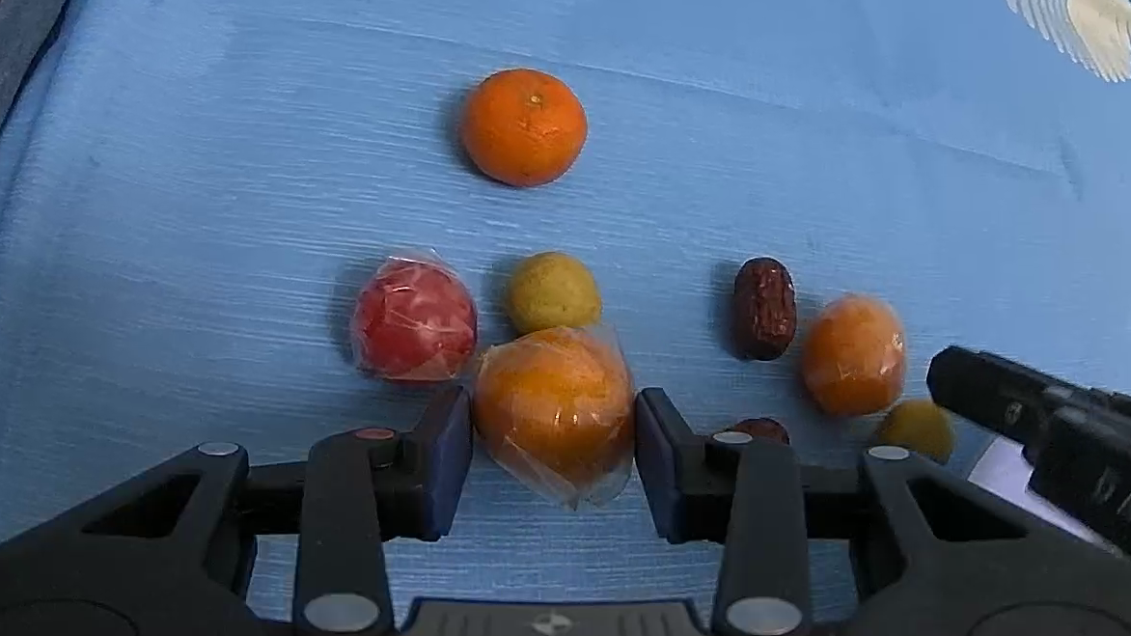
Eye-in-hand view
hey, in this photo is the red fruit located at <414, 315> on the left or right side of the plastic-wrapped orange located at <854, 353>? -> left
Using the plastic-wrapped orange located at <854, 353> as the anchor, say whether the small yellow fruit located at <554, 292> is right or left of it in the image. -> left
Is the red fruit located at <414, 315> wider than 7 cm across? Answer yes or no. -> no
